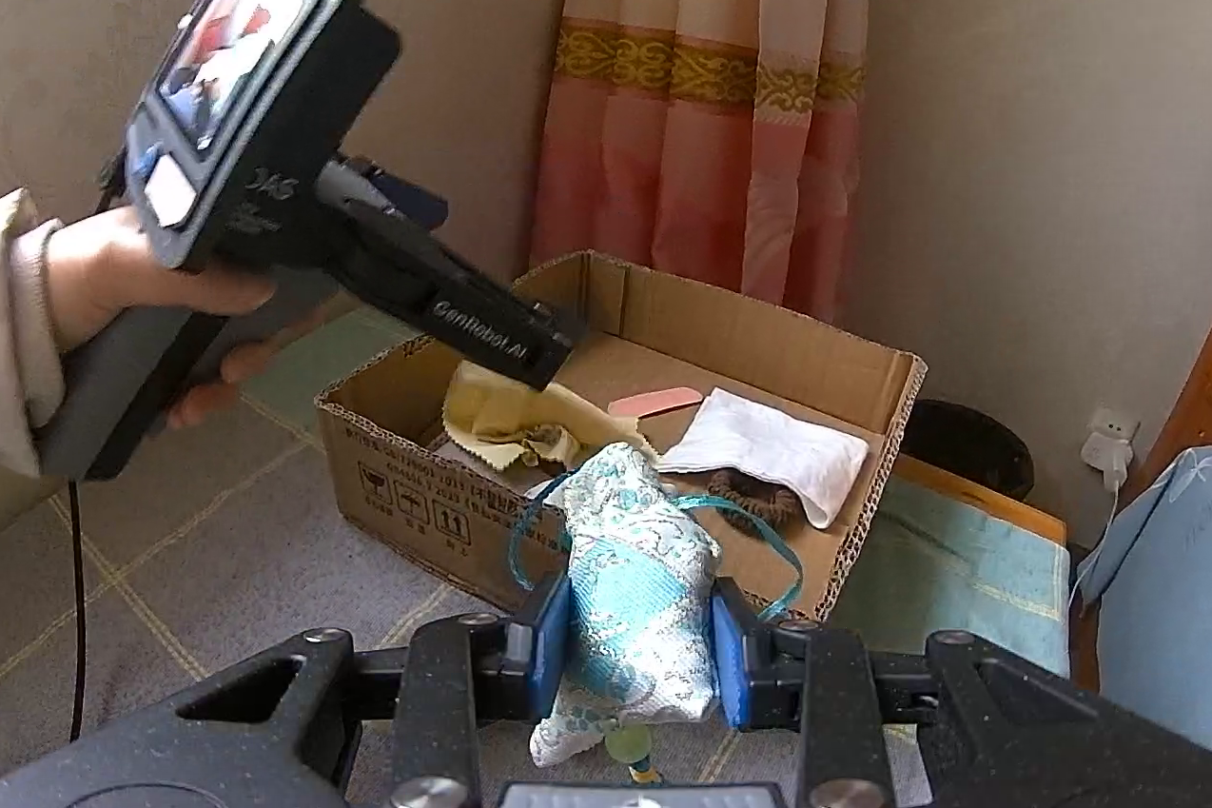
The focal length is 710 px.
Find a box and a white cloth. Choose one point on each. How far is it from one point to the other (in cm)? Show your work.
Box: at (661, 330), depth: about 49.9 cm
White cloth: at (740, 433), depth: about 42.1 cm
Gap across the image: about 8.5 cm
Depth gap = 49.9 - 42.1 = 7.8 cm
Straight-line distance = sqrt(gap across the image^2 + depth gap^2) = sqrt(8.5^2 + 7.8^2) = 11.5 cm
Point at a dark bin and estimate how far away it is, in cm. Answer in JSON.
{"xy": [951, 438], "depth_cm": 109.3}
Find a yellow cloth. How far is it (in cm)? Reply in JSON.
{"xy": [502, 421], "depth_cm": 37.0}
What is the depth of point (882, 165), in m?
0.98
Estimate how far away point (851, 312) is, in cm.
111.5
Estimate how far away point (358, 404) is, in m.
0.34
